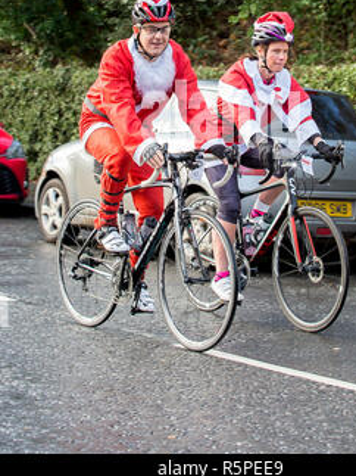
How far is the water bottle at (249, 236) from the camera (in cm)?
637.5
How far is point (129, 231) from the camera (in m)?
6.07
